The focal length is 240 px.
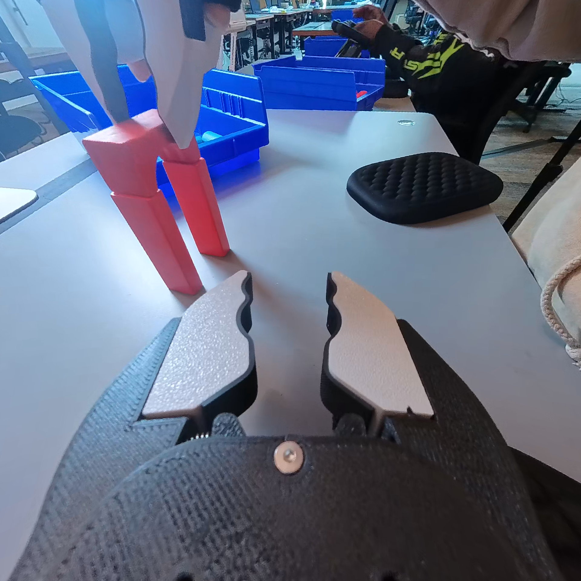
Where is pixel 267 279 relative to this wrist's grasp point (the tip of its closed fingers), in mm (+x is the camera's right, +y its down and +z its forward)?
(-21, -1, 82)

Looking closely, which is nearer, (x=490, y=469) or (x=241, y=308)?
(x=490, y=469)

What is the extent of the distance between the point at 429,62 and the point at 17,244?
1.041 metres

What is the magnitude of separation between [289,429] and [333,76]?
691 millimetres

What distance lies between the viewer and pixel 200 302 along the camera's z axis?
0.101 metres

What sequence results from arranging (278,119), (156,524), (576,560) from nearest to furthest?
(156,524), (576,560), (278,119)

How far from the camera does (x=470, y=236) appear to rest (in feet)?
0.854

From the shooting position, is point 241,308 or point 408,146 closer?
point 241,308

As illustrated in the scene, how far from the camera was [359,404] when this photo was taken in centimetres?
6.5

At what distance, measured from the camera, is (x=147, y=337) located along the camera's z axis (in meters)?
0.189

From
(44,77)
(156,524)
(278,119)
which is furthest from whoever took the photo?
(278,119)

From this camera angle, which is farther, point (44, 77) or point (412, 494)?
point (44, 77)

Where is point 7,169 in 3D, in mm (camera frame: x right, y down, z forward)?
(-464, -199, 400)

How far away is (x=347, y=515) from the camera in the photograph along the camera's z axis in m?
0.042

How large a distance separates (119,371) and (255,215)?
207mm

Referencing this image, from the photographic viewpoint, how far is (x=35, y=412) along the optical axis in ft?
0.509

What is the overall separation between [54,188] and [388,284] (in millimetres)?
471

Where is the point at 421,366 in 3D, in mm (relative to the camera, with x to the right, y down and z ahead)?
(40, 23, 74)

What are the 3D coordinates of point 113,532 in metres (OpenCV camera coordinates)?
(-0.029, 0.040, 0.040)

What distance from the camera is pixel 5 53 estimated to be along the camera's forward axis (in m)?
0.481

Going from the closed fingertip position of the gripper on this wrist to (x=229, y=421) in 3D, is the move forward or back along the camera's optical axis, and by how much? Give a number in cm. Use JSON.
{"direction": "back", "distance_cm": 8.5}

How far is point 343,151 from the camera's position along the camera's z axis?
0.417m

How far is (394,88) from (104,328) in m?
0.991

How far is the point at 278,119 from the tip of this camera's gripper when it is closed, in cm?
53.9

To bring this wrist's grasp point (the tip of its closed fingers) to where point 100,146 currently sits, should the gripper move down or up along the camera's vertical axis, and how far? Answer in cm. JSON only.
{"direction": "up", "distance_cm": 6.8}

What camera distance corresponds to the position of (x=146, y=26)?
0.372 feet

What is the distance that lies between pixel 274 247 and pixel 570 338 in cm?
24.1
